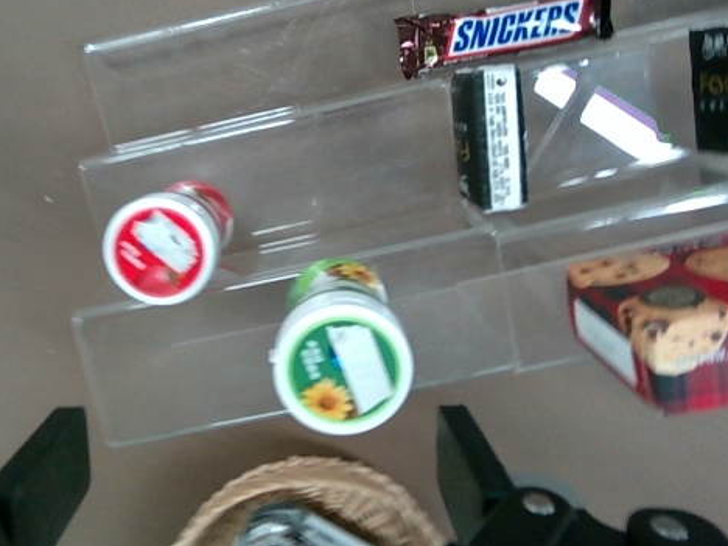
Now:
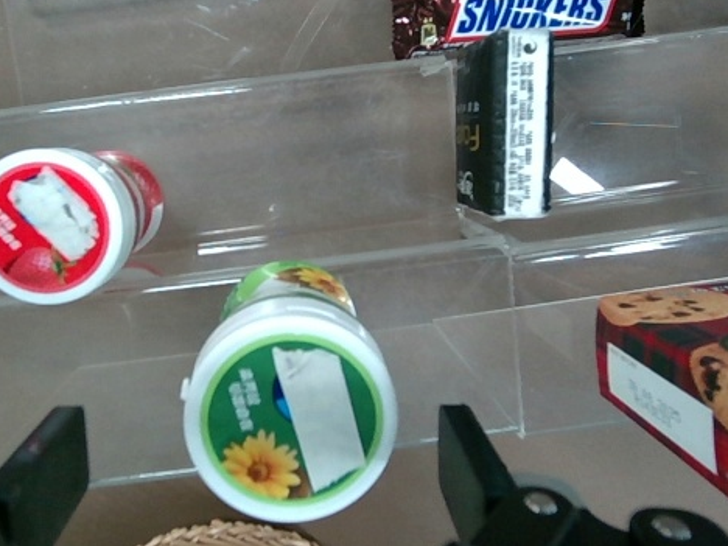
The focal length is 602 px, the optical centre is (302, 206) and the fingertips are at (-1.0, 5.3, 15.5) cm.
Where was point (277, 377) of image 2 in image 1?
[331, 345]
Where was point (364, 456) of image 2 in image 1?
[392, 390]
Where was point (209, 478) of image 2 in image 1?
[295, 410]
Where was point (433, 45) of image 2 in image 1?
[435, 63]
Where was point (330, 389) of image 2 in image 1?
[366, 350]
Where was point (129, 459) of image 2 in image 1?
[230, 408]
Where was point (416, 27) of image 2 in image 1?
[419, 49]
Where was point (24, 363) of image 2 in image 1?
[151, 345]
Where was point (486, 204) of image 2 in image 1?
[478, 201]
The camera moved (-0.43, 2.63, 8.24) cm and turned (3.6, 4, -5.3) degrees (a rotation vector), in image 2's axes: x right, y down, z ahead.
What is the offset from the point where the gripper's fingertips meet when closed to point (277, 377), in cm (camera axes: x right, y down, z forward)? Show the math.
Same point in image 1: (331, 345)
Lens distortion: small
Without the rotation = (331, 345) rotated by (-3.6, -4, 5.3) degrees = (274, 386)
Shift in y = 386 - 377 = 9 px, too small to triangulate
Depth by eye ~ 14.6 cm
Right of the camera = (x - centre x) * depth / focal length = (277 - 302) * 14.6 / 602 = -0.6 cm
Down from the camera = (y - centre y) * depth / focal length = (377 - 206) * 14.6 / 602 = 4.1 cm
From the fingertips = (right, down, depth) - fingertips = (-0.6, 4.1, 14.6) - (-1.0, 5.3, 15.5) = (0.4, -1.2, -0.9) cm
Between the fingers? maybe
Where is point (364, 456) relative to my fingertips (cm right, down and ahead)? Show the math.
Same point in image 1: (392, 390)
Lens distortion: small
Without the rotation = (392, 390) rotated by (-3.6, -4, 5.3) degrees = (332, 436)
Shift in x = 332 - 364 = -32 px
Pixels from centre = 332 - 302 = 30 px
Depth = (focal length * move right - pixels from centre * move ahead) / shift = (602 * (-0.43) - 30 * 8.24) / (-32) = (-258.86 - 247.2) / (-32) = -506.06 / (-32) = 15.8 cm
Right of the camera = (x - centre x) * depth / focal length = (364 - 302) * 15.8 / 602 = 1.6 cm
Down from the camera = (y - centre y) * depth / focal length = (456 - 206) * 15.8 / 602 = 6.6 cm
From the fingertips = (right, down, depth) - fingertips = (1.6, 6.6, 15.8) - (-1.0, 5.3, 15.5) = (2.6, 1.3, 0.3) cm
Between the fingers? maybe
